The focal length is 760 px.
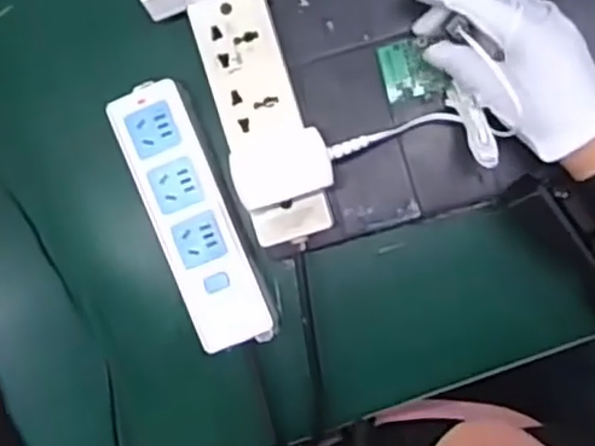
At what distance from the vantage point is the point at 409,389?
1.913 feet

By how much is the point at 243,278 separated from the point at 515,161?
0.201m

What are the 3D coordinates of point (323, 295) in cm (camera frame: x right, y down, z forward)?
(2.0, 5.6, 58.5)

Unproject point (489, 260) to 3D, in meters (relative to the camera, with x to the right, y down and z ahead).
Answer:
(0.139, 0.027, 0.551)

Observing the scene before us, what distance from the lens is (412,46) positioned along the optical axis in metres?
0.516

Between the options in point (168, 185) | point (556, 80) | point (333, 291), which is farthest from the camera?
point (333, 291)

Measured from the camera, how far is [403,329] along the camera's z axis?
1.905 ft

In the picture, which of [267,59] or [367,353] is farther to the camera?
[367,353]

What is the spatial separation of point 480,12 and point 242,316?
254mm

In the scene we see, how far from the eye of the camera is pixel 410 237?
0.565 metres

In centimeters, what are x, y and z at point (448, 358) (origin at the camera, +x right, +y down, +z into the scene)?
(11.4, 10.3, 57.6)

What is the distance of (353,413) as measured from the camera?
58.5cm

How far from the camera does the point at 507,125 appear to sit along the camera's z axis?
1.542ft

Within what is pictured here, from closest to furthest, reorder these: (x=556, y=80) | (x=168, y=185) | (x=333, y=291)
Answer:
(x=556, y=80), (x=168, y=185), (x=333, y=291)

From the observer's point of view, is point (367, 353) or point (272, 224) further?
point (367, 353)

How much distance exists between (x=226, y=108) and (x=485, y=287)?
0.229 meters

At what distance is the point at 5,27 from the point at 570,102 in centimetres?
40.3

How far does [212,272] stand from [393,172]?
145 mm

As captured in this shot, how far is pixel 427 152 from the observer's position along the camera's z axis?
52.7 centimetres

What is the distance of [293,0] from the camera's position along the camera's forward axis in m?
0.523

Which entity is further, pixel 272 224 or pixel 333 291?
pixel 333 291

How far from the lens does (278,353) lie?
55.7 cm

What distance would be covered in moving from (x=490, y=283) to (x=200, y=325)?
0.697ft
